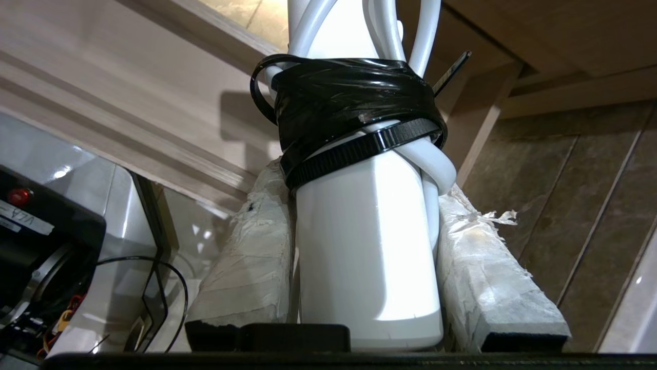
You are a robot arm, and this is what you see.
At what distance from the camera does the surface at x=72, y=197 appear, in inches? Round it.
21

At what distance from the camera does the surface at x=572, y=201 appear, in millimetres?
460

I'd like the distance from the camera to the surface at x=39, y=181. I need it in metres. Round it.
0.52

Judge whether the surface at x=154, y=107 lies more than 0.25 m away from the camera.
yes

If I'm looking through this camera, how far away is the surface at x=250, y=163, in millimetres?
572

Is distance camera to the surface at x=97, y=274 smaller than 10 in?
no

